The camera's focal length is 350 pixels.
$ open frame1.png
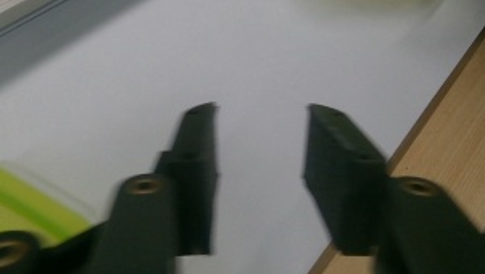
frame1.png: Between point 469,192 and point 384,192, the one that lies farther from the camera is point 469,192.
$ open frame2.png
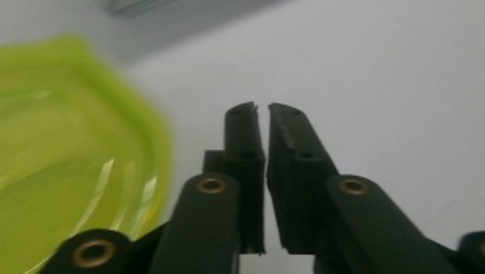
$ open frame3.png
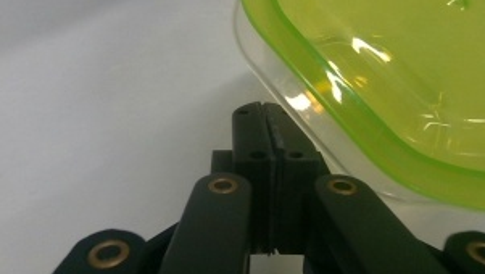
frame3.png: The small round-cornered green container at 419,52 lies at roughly 15 centimetres from the camera.
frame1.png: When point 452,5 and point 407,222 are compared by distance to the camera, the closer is point 407,222.
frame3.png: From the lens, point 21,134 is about 12 centimetres away.
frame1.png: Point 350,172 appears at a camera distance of 8 centimetres.
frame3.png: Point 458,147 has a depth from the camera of 13 centimetres.
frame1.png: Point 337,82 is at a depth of 23 centimetres.
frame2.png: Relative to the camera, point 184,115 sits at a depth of 19 centimetres.
